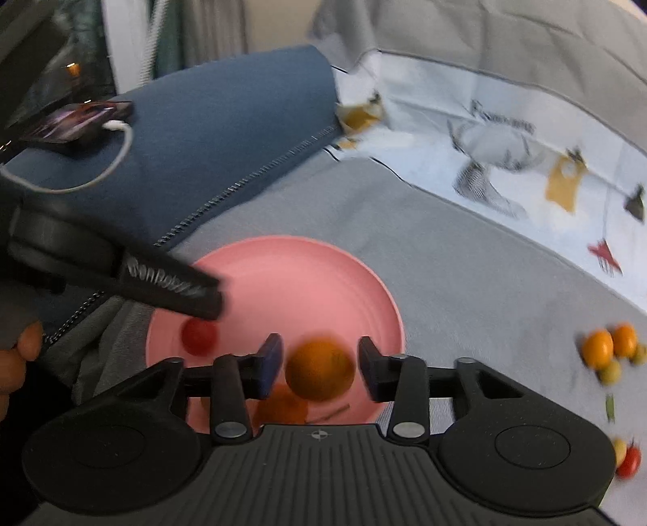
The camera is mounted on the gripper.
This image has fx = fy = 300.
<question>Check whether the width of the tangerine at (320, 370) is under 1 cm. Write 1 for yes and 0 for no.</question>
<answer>0</answer>
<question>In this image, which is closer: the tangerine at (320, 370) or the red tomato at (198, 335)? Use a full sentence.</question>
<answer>Of the tangerine at (320, 370) and the red tomato at (198, 335), the camera is closer to the tangerine.</answer>
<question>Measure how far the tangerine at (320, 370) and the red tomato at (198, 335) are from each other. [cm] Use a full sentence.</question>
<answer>In the real scene, the tangerine at (320, 370) and the red tomato at (198, 335) are separated by 13.1 cm, point to point.</answer>
